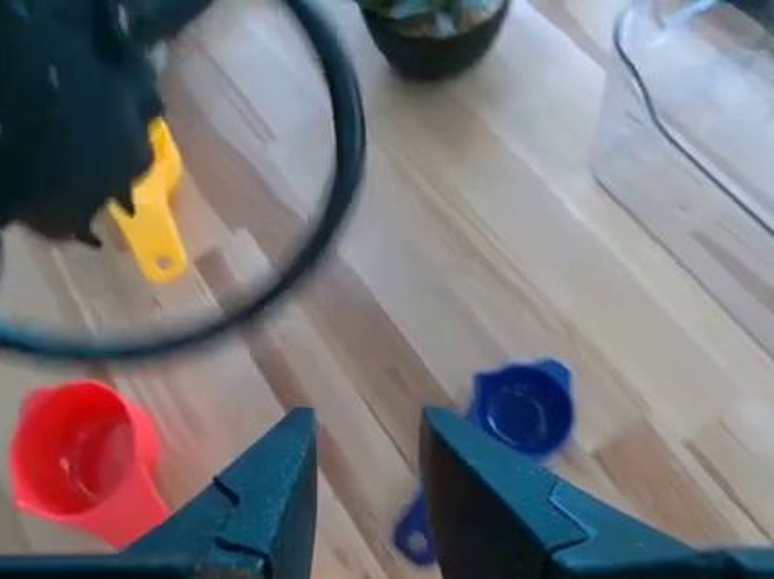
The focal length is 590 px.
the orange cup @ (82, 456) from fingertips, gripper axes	164 millimeters to the left, then 154 millimeters down, then 231 millimeters forward
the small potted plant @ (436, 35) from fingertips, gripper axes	61 millimeters to the right, then 99 millimeters up, then 312 millimeters forward
